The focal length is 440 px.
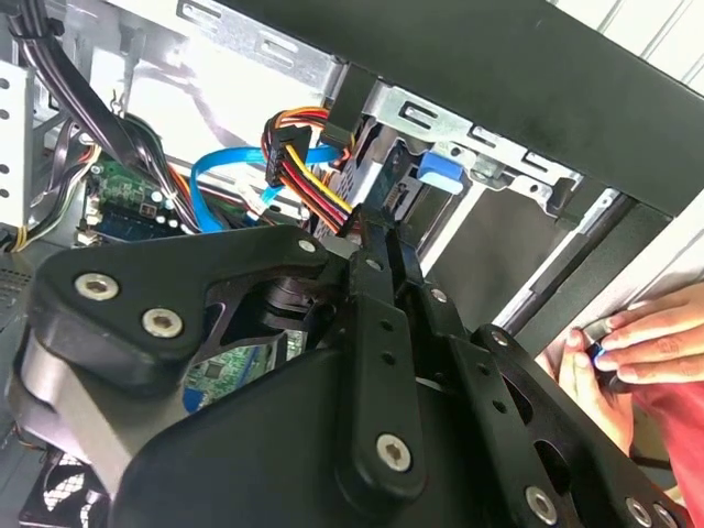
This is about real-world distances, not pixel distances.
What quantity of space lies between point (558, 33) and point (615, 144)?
4.3cm

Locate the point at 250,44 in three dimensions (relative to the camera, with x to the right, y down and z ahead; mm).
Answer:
(-29, -62, 124)

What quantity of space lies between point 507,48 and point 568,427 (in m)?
0.102

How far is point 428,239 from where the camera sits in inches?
7.31

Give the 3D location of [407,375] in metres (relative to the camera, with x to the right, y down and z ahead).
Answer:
(0.011, 0.022, 0.082)

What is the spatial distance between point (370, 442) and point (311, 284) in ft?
0.177

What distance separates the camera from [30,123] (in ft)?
0.471

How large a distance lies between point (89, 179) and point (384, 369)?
0.302 meters

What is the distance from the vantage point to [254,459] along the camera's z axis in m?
0.063

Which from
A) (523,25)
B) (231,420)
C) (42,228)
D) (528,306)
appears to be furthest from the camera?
(42,228)

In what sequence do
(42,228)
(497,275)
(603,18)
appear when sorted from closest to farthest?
(497,275) → (603,18) → (42,228)

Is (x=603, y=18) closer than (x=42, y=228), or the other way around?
(x=603, y=18)

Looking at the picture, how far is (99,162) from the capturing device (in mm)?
302

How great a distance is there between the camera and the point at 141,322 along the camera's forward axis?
70mm

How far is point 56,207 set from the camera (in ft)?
1.031

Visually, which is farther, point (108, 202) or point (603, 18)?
point (108, 202)

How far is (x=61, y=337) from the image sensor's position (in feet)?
0.220

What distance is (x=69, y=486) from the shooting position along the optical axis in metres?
0.347

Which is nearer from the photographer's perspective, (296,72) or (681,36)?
(296,72)

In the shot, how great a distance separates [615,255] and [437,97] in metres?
0.098

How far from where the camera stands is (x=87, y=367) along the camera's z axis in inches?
2.70

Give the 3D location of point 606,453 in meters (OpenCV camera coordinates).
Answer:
(0.055, 0.041, 0.092)

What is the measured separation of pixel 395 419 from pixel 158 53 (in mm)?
292
